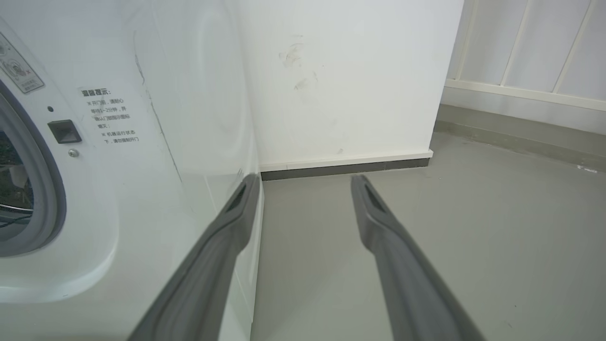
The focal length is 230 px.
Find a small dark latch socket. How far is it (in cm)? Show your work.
Location: (64, 131)
Endpoints: (59, 121), (70, 143)
Size in pixels = √((70 - 59)² + (143 - 121)²) = 25 px
Real size ≈ 2.2 cm
Depth = focal length · real size / size in pixels = 230 · 2.2 / 25 = 20.2 cm
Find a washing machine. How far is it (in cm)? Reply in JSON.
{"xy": [156, 118], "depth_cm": 19.7}
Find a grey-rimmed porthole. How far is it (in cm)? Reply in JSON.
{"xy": [45, 189], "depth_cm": 24.2}
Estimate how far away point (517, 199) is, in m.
0.791
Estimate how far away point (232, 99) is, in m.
0.490
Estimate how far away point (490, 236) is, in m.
0.671
